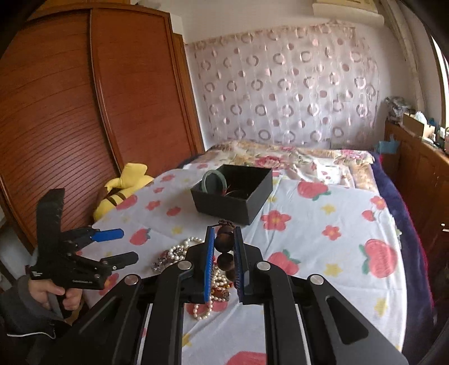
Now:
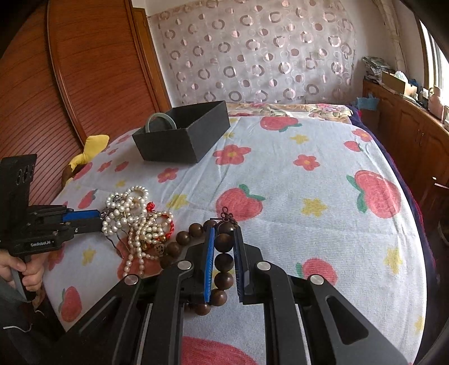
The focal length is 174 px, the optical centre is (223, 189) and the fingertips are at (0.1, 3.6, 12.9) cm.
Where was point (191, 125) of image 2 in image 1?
[249, 198]
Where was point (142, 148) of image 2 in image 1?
[199, 204]
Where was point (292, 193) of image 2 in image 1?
[320, 259]
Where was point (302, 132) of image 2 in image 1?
[331, 201]
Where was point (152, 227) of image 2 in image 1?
[218, 277]
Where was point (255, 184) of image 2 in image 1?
[294, 250]
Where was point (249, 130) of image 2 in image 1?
[288, 197]
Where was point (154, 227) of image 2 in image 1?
[219, 276]
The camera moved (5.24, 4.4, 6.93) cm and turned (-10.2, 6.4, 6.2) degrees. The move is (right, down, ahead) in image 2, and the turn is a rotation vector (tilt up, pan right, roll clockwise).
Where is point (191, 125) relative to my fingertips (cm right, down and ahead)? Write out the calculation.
Match in image 1: (249, 198)
Lens distortion: too large to triangulate
Depth ~ 21.5 cm
Right of the camera ~ -4.3 cm
Down from the camera ~ -8.4 cm
Offset = (right, down, depth) - fingertips = (-4.3, -8.4, 21.5) - (0.1, 3.6, 12.9) = (-4.4, -12.0, 8.6) cm
If I closed now, would that point be between the fingertips? no
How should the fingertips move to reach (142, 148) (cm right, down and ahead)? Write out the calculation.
Match in image 1: (199, 204)
Lens distortion: too large to triangulate
Depth ~ 27.4 cm
Right of the camera ~ -14.2 cm
Down from the camera ~ -7.1 cm
Offset = (right, down, depth) - fingertips = (-14.2, -7.1, 27.4) - (0.1, 3.6, 12.9) = (-14.3, -10.7, 14.5) cm
If I closed now, would that point be between the fingertips? no
